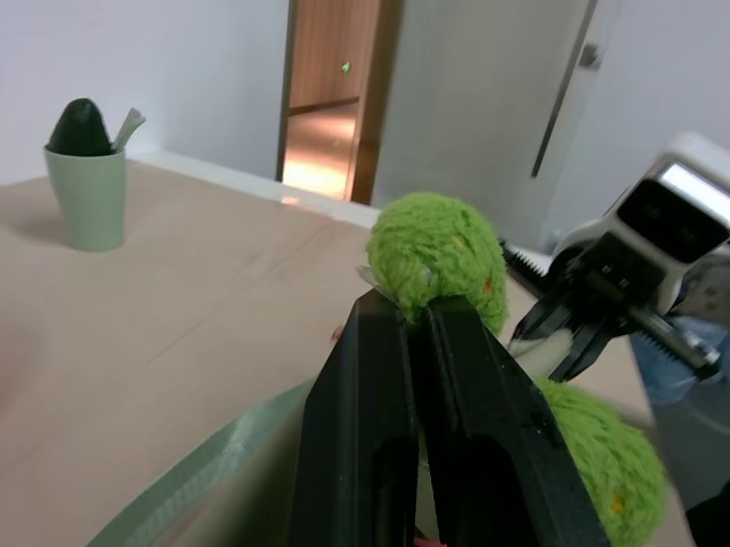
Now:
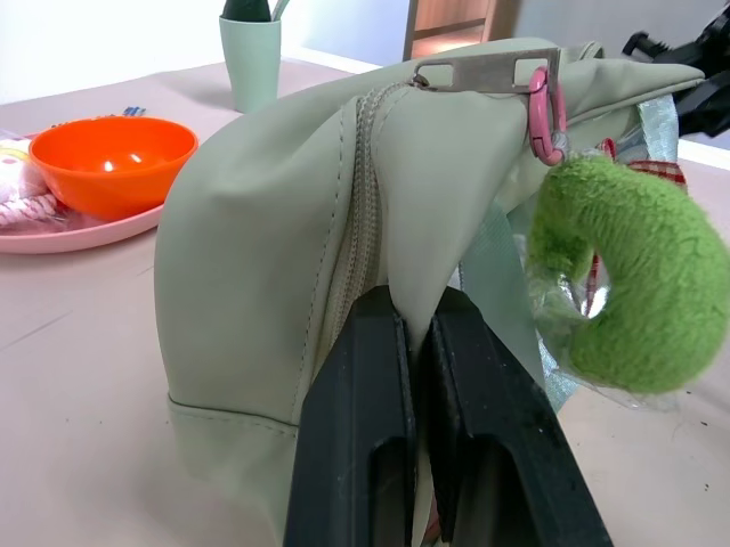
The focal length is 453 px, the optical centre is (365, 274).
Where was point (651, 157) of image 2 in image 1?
hidden
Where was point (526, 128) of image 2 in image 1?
out of view
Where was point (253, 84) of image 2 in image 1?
[92, 222]
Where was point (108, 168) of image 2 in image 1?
out of view
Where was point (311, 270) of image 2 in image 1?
out of view
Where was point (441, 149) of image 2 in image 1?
out of view
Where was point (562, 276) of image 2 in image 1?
out of view
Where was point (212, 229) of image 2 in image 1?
out of view
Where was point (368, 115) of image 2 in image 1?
out of view
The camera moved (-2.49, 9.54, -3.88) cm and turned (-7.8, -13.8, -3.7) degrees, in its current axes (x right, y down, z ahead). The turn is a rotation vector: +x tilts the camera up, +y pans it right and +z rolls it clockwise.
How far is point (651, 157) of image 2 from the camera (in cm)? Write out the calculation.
Match in image 1: hidden, so can't triangulate
Estimated depth ≈ 17.9 cm
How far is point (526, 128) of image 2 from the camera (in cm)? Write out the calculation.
Match in image 1: out of view, so can't triangulate
Estimated depth ≈ 9.2 cm
